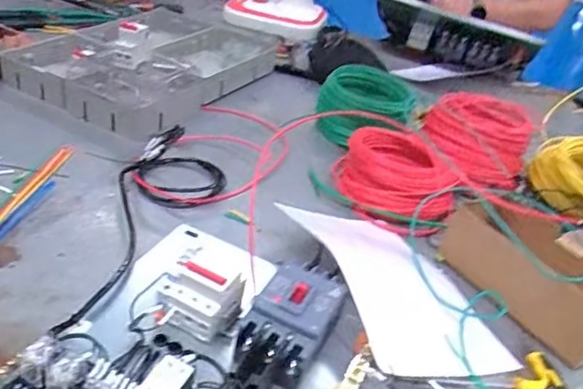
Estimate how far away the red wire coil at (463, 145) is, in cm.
101.1
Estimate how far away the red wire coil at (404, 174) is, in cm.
89.8
